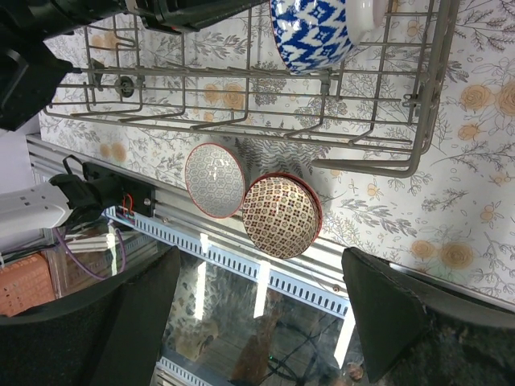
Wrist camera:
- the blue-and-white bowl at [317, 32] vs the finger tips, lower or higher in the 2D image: higher
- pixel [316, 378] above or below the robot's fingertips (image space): below
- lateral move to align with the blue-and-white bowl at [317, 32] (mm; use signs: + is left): -39
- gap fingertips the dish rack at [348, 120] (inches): 13.0
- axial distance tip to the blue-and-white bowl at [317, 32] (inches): 5.6
